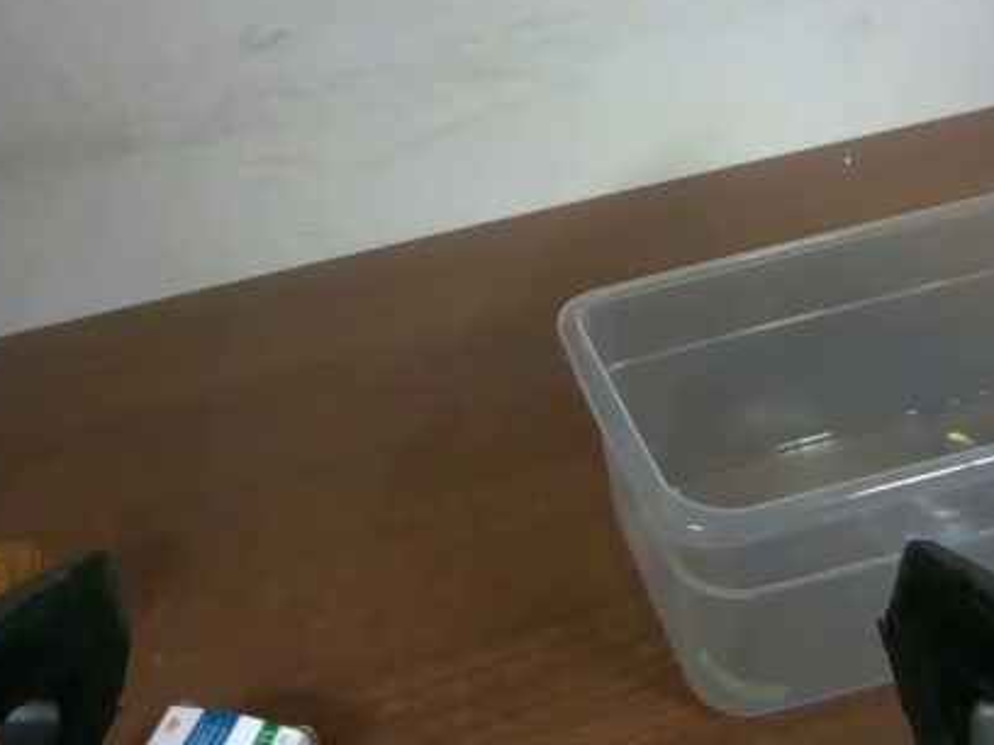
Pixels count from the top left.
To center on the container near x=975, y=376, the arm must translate right.
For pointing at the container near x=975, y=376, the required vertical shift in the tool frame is down.
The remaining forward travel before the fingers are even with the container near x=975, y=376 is 21.6 cm.
